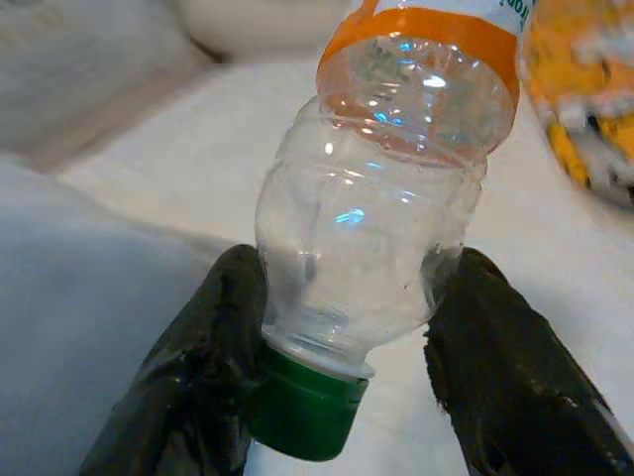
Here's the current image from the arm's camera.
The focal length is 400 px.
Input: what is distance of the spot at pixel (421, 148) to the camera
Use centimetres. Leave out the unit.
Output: 8.2
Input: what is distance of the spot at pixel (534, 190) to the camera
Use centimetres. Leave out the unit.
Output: 33.5
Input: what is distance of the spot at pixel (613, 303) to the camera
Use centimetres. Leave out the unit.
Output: 23.9
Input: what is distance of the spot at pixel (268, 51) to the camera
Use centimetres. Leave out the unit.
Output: 93.1
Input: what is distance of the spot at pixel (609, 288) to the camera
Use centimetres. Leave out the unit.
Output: 24.7
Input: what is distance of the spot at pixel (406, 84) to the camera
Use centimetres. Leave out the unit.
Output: 8.1
